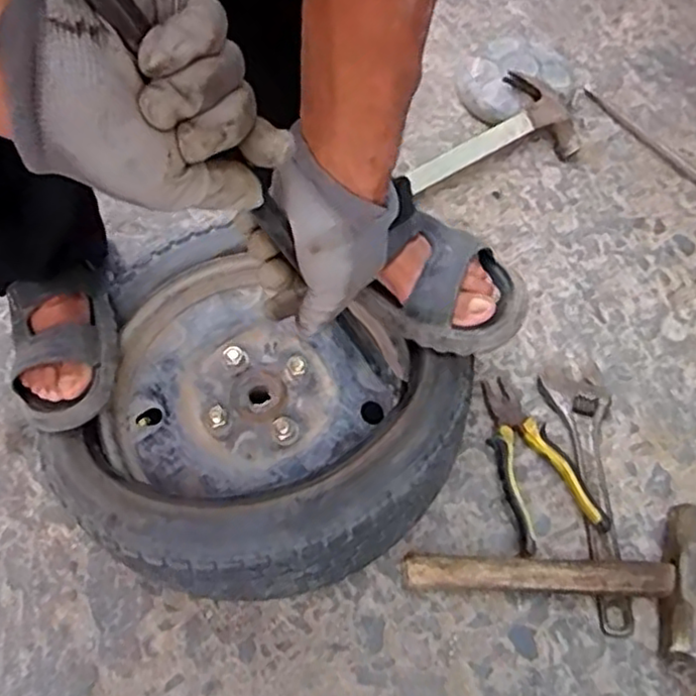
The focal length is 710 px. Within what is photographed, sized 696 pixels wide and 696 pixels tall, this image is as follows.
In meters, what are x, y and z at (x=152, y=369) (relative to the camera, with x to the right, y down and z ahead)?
(-0.203, 0.023, 0.732)

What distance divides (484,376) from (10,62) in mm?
599

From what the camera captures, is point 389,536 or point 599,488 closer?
point 389,536

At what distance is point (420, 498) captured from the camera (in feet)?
2.075

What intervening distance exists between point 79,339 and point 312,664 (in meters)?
0.388

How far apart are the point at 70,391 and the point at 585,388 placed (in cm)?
53.4

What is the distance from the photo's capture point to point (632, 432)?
76.0cm

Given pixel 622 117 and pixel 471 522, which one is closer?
pixel 471 522

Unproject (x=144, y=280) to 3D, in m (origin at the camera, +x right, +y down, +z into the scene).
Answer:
(-0.228, -0.075, 0.794)

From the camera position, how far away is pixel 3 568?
0.699 m

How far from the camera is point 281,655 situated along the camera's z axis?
660 millimetres

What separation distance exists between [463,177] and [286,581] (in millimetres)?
571

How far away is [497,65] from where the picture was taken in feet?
3.161

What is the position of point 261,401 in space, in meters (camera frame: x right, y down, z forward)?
(-0.089, 0.056, 0.728)

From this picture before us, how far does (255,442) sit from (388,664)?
24.7 centimetres

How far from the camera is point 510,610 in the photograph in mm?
675

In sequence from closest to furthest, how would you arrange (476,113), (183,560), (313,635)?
(183,560) → (313,635) → (476,113)

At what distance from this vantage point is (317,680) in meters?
0.650

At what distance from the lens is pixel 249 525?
60.7 centimetres

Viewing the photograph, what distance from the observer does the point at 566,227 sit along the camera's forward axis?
2.905 ft

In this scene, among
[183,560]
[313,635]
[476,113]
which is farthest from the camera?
[476,113]

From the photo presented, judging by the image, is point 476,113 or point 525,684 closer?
point 525,684

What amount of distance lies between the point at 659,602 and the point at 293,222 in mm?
517
